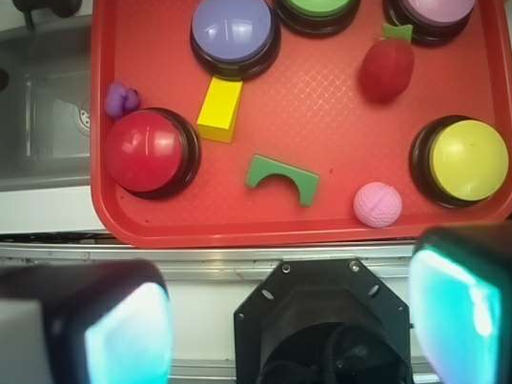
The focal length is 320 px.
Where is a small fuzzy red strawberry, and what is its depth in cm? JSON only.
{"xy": [386, 70], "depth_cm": 26.8}
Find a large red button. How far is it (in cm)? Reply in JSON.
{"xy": [147, 151], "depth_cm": 26.9}
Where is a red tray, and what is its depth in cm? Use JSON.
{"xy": [315, 114], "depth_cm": 30.6}
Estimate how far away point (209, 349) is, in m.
0.293
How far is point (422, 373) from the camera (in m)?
0.282
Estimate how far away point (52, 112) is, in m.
0.310
